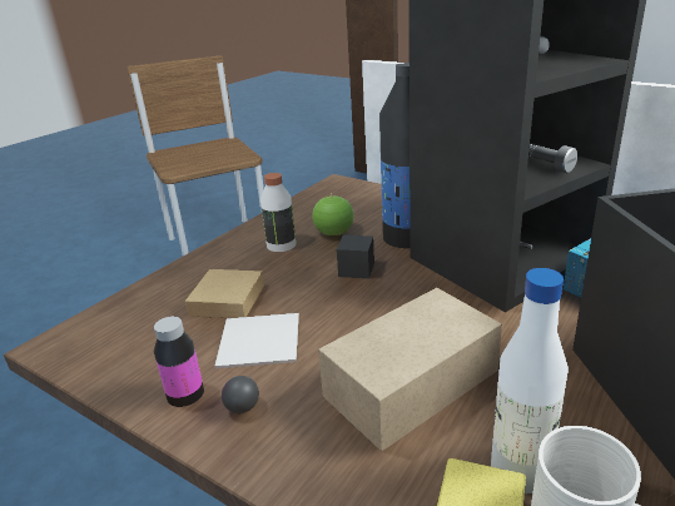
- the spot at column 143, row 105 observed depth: 256 cm
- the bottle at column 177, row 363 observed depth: 66 cm
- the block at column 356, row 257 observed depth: 89 cm
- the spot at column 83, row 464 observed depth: 166 cm
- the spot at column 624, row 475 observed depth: 45 cm
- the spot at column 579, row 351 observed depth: 70 cm
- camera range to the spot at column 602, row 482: 48 cm
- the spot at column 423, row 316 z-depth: 68 cm
